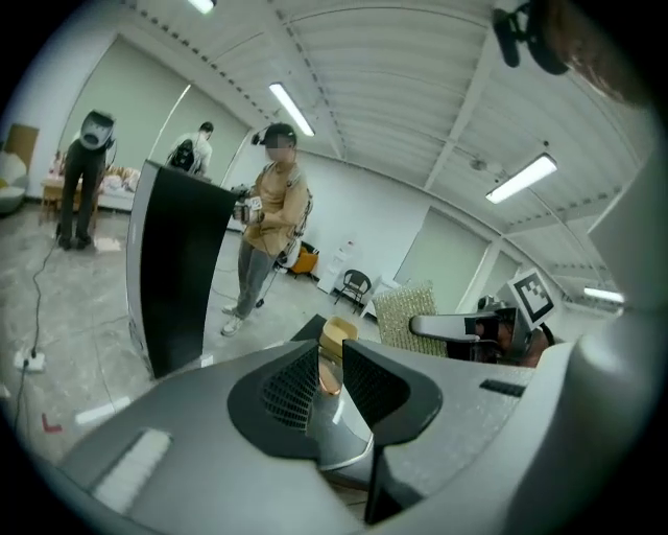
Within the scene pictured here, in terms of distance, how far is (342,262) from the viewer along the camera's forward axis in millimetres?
3151

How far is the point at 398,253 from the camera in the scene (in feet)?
10.174

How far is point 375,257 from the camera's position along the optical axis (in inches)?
126.62

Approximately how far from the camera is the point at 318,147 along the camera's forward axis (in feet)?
11.225

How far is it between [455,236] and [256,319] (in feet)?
12.515

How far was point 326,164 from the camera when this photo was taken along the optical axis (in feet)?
11.665

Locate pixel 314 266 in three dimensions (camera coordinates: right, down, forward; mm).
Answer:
(-380, 96, 3584)

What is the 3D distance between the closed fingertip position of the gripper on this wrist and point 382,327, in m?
0.127

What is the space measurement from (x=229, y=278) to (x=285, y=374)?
89.34 inches

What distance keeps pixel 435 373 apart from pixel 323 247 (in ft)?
11.562

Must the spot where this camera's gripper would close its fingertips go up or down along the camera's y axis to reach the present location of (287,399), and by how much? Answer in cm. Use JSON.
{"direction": "down", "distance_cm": 2.1}

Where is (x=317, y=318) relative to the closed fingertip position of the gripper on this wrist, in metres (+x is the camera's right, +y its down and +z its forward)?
(-0.063, 0.174, 0.513)

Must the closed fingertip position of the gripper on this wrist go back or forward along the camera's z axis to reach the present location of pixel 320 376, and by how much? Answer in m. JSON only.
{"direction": "forward", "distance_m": 0.156}

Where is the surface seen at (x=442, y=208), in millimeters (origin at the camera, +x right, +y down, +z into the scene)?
(2341, -1149, 2829)

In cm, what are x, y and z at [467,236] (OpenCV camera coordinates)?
(289.6, -55.7, 272.3)

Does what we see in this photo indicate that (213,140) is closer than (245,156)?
Yes

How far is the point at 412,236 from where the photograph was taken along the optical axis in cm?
302.4

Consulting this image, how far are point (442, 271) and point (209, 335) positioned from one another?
3.785 meters

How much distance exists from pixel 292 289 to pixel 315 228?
1.640 metres

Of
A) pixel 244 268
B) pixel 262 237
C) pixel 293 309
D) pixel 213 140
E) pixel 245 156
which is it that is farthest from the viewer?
pixel 245 156

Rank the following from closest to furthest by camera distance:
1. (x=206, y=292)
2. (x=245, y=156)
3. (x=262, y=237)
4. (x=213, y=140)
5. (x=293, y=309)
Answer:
(x=206, y=292)
(x=262, y=237)
(x=293, y=309)
(x=213, y=140)
(x=245, y=156)

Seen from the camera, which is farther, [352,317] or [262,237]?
[352,317]

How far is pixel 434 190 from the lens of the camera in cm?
271.5

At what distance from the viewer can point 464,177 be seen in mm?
1962

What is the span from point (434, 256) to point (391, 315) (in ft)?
11.195

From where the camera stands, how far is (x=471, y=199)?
7.674ft

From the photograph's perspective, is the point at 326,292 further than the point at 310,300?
Yes
